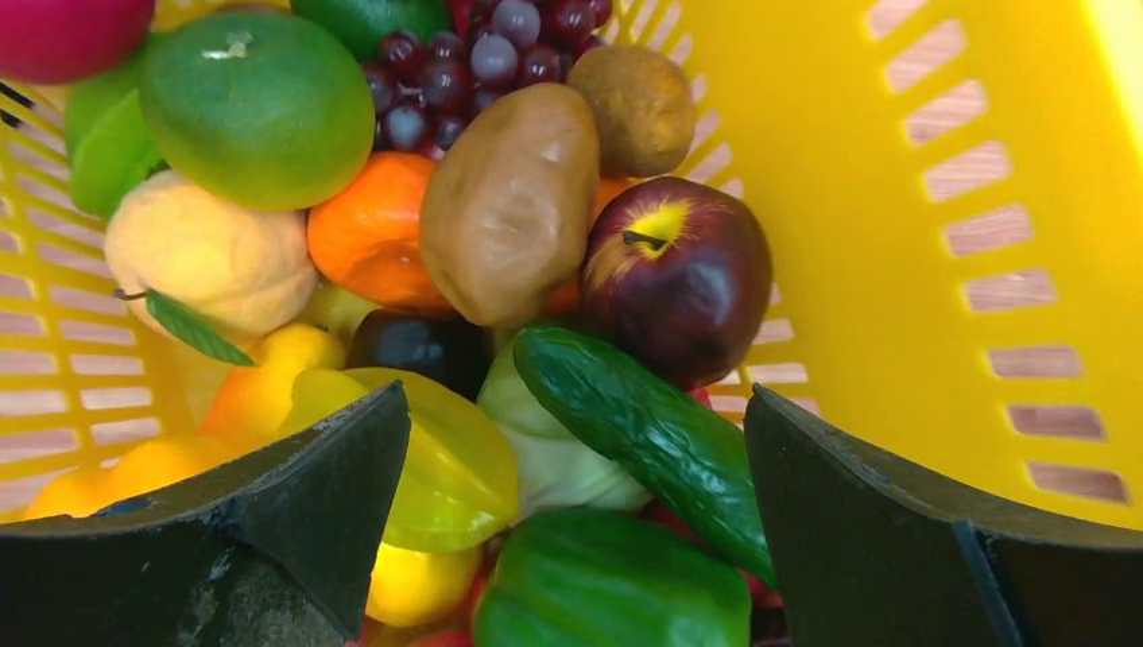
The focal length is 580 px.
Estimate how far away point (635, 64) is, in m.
0.226
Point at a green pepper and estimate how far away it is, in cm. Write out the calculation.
Pixel: (601, 582)
Edge pixels: (491, 577), (742, 577)
Apparent span = 742 − 491 = 251 px
True span ≈ 8.2 cm
Depth = focal length × true span / apparent span = 580 × 8.2 / 251 = 18.9 cm
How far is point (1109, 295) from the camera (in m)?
0.123
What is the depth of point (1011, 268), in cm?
14.1
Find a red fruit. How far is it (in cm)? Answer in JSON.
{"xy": [69, 39], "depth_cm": 19.5}
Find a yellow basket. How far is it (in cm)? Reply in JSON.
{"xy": [918, 135], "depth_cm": 15.3}
